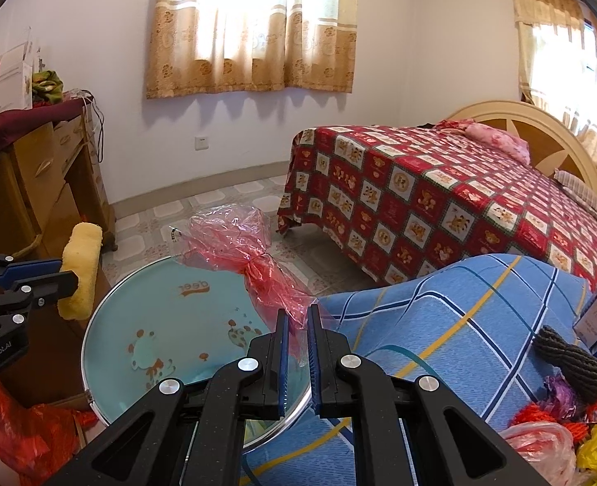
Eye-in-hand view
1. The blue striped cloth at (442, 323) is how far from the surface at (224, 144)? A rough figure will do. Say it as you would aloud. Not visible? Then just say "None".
one hundred seventy-two centimetres
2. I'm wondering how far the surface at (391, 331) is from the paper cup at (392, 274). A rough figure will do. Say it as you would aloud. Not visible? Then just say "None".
None
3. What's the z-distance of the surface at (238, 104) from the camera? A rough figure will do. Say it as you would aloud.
one hundred forty-nine centimetres
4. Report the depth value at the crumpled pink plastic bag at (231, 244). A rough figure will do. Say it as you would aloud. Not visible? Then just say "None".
sixteen centimetres
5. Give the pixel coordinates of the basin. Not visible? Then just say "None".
(165, 310)
